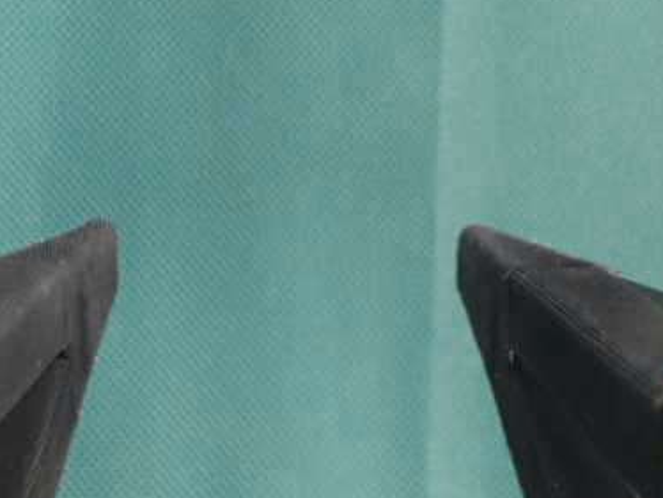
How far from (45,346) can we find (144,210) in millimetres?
76

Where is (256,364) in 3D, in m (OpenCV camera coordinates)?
(-0.015, 0.023, 0.227)

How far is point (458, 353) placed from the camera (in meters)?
0.23

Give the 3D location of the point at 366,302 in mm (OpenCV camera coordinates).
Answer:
(7, 11, 230)

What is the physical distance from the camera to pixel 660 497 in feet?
0.32

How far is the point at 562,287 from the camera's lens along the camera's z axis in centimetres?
12.9

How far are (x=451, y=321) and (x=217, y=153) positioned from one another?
59mm

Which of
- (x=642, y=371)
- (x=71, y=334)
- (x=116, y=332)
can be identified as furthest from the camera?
(x=116, y=332)

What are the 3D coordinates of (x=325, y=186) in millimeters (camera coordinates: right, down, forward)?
(-1, -13, 228)

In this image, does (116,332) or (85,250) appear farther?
(116,332)

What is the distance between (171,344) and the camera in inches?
8.81

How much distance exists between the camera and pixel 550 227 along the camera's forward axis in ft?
0.77

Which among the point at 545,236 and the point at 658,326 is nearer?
the point at 658,326

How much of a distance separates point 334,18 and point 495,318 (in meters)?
0.10

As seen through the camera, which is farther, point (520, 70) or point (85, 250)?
point (520, 70)

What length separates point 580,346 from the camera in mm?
115

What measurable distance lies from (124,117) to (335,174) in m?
0.04

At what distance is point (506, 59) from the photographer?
23.3 cm

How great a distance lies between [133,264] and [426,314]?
0.197 feet

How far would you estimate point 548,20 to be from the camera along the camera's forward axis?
23.4 cm

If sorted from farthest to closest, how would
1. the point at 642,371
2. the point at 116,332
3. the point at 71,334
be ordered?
the point at 116,332, the point at 71,334, the point at 642,371

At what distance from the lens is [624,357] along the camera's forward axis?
107 mm

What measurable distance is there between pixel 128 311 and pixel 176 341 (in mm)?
11
